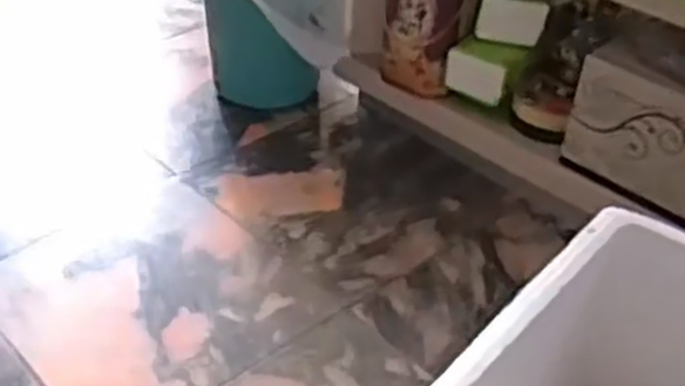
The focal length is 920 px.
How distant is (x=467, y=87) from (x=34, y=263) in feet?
2.250

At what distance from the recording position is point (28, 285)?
124.7 centimetres

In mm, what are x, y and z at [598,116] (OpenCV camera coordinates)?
(331, -99, 1258)

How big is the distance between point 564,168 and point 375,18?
38.8 centimetres

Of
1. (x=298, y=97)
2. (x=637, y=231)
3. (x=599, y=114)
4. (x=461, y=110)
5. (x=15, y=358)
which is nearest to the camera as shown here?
(x=637, y=231)

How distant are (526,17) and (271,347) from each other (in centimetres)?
58.8

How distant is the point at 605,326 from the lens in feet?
3.247

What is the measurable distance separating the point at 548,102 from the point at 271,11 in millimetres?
442

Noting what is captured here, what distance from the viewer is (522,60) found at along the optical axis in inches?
53.95

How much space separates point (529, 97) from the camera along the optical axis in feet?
4.538

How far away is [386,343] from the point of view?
1.191m

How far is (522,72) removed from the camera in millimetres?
1378

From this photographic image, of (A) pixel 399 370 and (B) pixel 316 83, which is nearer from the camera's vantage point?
(A) pixel 399 370

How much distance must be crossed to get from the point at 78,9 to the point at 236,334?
1.086m

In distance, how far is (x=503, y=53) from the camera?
1.376 meters

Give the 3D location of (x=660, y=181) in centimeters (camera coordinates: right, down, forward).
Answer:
(40.0, -1.4, 123.0)

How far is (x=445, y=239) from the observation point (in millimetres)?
1333

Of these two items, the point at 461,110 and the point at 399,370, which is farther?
the point at 461,110

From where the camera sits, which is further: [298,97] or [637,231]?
[298,97]

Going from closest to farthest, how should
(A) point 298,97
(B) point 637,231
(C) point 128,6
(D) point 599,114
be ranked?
(B) point 637,231 < (D) point 599,114 < (A) point 298,97 < (C) point 128,6

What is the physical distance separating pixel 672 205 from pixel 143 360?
70.1cm

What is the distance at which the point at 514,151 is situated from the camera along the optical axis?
140.1cm

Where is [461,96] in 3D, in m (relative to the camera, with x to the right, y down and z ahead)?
(0.175, -0.144, 1.417)
